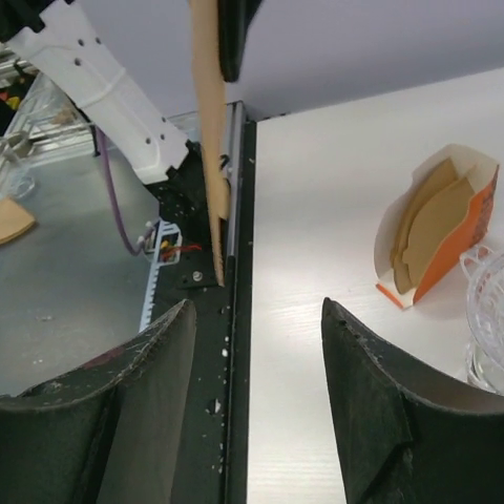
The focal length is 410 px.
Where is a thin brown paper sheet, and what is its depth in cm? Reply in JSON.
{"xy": [209, 83], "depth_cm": 13.5}
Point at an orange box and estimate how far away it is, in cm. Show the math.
Location: (440, 217)
Endpoints: (386, 295), (482, 154)
Span in pixels = √((482 - 386)² + (295 - 154)²) = 171 px
Actual span ≈ 18.6 cm
Depth = focal length · actual span / span in pixels = 410 · 18.6 / 171 = 44.6 cm
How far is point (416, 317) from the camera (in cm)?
47.0
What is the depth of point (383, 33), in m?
0.686
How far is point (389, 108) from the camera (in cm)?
67.6
